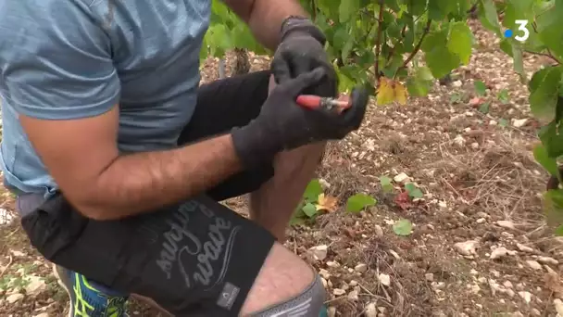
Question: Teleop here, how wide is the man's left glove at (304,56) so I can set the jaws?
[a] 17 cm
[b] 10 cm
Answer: b

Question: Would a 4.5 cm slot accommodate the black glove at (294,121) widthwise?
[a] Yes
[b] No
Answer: b

